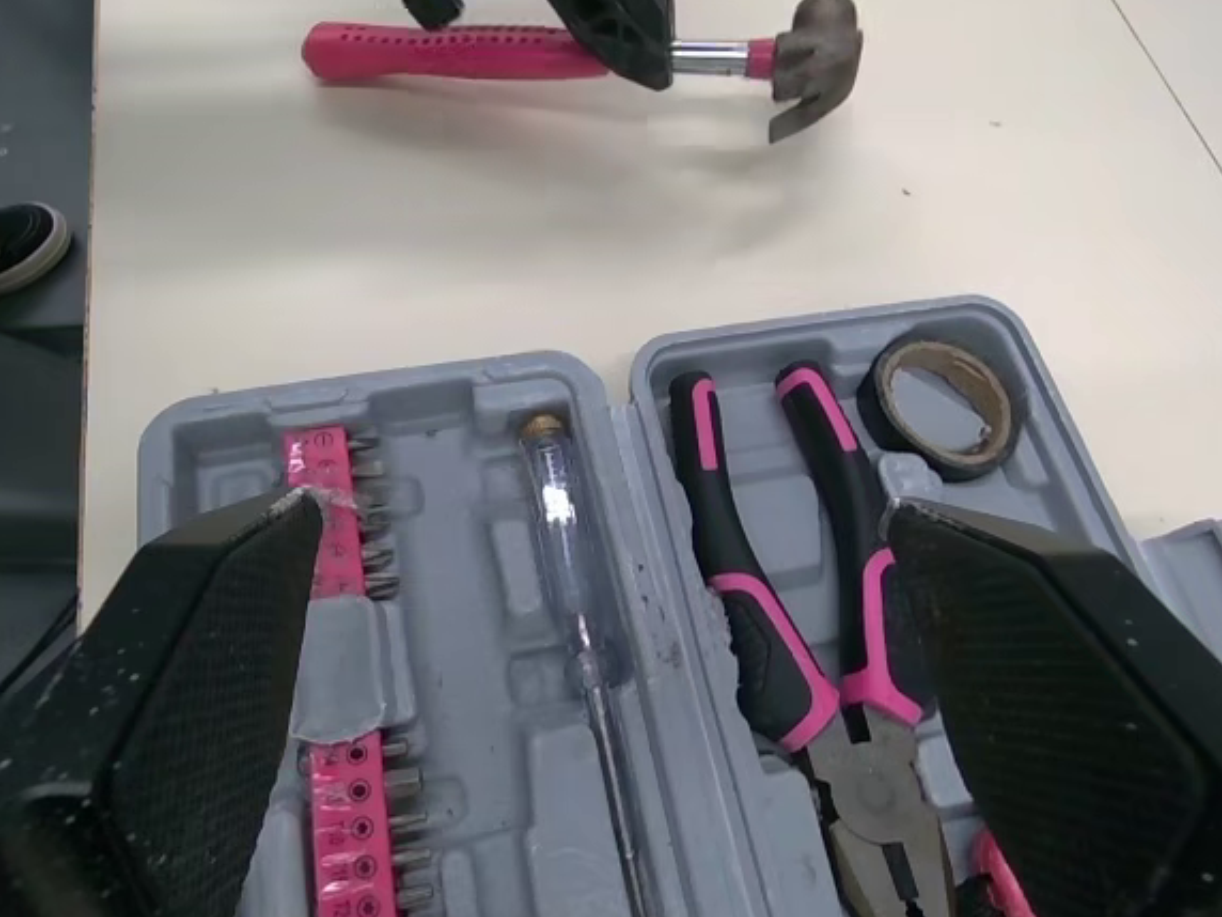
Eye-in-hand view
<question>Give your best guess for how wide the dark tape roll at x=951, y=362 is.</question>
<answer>0.045 metres.</answer>
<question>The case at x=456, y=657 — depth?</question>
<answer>0.202 metres.</answer>
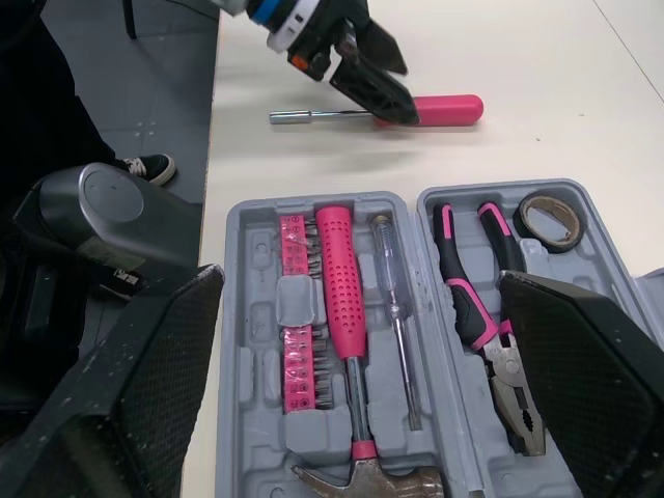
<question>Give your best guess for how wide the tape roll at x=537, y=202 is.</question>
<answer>0.044 metres.</answer>
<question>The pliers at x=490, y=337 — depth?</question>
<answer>0.229 metres.</answer>
